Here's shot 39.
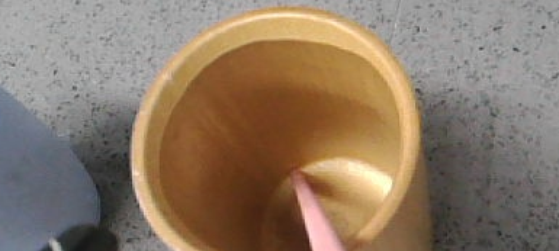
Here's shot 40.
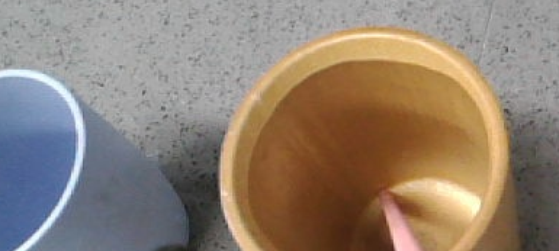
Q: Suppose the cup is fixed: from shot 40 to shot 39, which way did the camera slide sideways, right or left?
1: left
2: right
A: 2
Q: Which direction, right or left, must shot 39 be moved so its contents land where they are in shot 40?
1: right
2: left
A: 1
